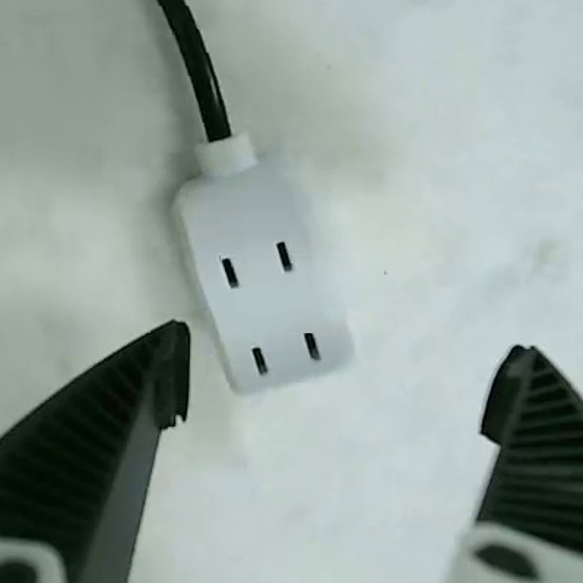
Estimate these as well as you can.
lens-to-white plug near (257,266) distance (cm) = 15.4
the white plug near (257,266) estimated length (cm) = 6.2
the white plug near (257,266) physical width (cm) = 2.8
